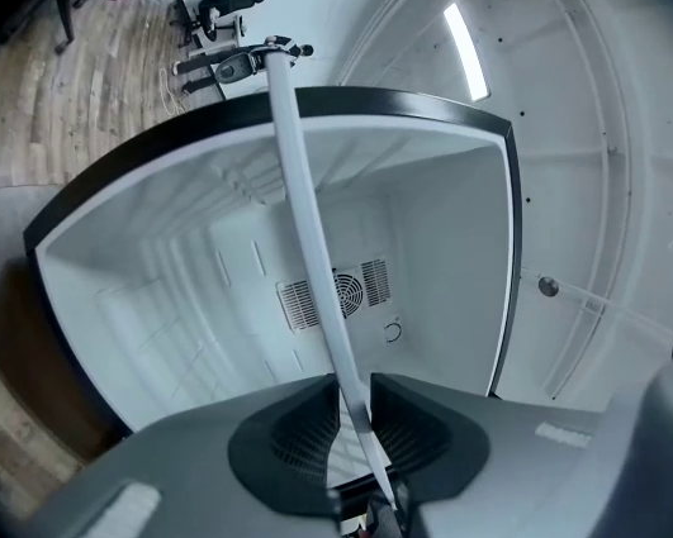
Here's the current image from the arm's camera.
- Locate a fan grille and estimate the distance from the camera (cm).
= (347, 294), 33.1 centimeters
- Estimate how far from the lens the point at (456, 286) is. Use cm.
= 21.8
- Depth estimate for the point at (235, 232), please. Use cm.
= 26.4
